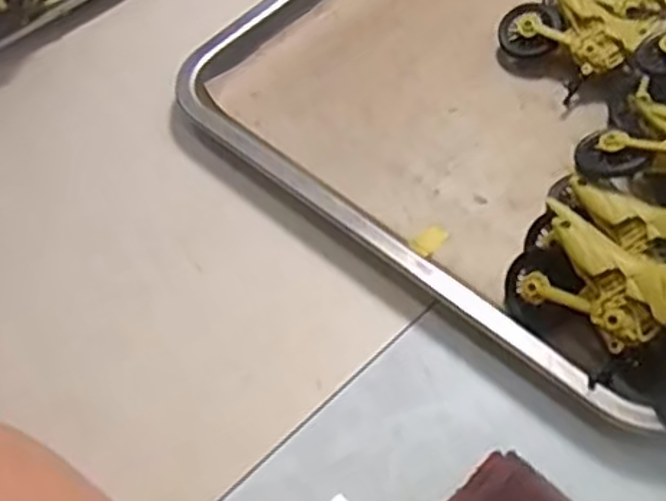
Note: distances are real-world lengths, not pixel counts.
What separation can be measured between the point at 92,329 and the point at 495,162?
235mm

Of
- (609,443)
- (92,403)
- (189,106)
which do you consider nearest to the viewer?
(609,443)

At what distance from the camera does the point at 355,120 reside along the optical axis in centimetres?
46.7

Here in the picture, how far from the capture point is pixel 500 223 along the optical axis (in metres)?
0.422

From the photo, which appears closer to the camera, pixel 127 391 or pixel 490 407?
pixel 490 407

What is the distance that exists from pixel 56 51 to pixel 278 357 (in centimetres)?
28.4

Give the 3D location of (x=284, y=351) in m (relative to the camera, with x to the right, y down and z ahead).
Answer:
(-0.023, 0.049, 0.402)

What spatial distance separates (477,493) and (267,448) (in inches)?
3.84

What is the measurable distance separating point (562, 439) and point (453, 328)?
74 millimetres

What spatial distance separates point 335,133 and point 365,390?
6.14 inches

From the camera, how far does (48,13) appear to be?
529 mm

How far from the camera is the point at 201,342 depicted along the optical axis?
41.5 cm

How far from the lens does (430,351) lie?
1.284ft

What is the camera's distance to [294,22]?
20.35 inches

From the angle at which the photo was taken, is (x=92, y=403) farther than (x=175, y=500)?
Yes

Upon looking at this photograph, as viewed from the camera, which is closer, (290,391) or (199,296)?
(290,391)

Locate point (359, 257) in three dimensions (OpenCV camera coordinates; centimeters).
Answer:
(1.4, 0.3, 41.7)

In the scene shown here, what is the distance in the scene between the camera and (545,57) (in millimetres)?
473

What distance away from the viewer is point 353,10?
0.524 m

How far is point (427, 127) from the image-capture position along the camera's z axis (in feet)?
1.520

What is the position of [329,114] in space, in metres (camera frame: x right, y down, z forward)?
(-0.002, -0.080, 0.472)

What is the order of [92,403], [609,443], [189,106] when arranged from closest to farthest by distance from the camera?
[609,443]
[92,403]
[189,106]

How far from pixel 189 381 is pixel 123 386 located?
3.5 centimetres
